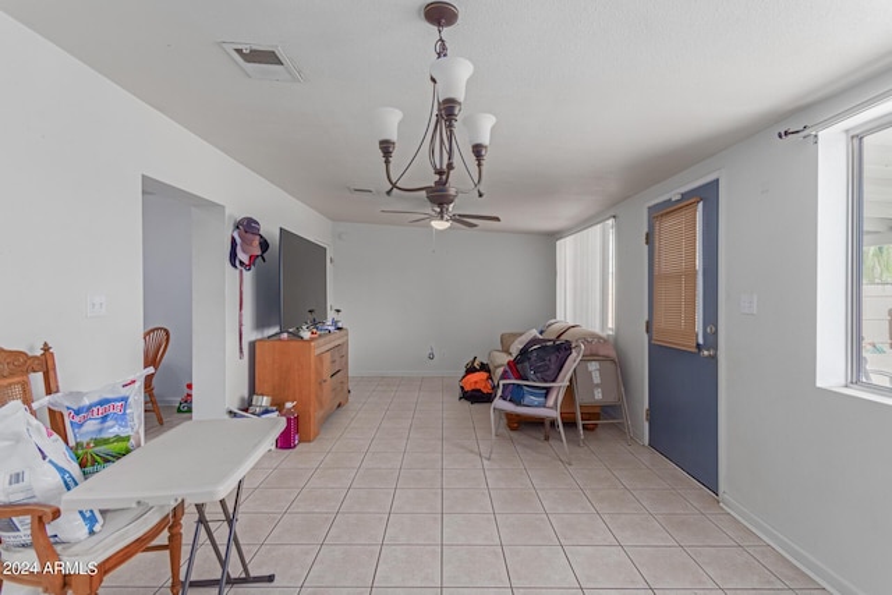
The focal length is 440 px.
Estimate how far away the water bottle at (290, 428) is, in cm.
364.6
